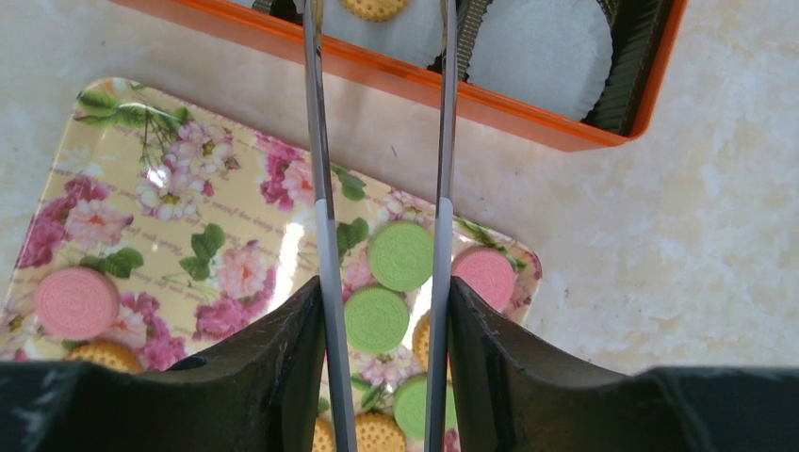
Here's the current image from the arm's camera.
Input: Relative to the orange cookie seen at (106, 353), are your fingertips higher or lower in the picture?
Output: higher
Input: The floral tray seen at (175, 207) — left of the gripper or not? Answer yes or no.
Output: yes
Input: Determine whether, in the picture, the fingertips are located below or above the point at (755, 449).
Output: above
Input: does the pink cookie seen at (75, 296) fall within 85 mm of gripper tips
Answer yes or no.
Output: no
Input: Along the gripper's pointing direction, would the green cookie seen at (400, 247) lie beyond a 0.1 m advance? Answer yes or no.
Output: no
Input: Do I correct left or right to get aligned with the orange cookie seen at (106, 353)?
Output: left
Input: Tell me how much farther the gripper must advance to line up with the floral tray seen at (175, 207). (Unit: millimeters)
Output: approx. 89 mm
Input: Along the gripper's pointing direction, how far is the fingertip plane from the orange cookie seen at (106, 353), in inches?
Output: approx. 0.7 in
